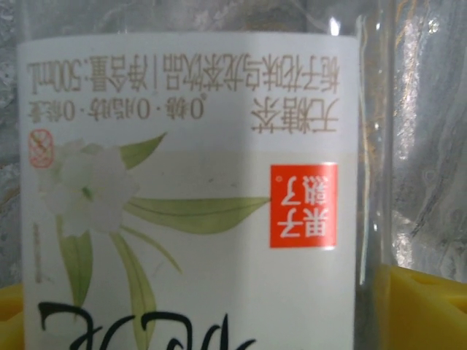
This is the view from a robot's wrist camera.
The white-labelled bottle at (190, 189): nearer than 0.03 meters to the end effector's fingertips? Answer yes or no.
no

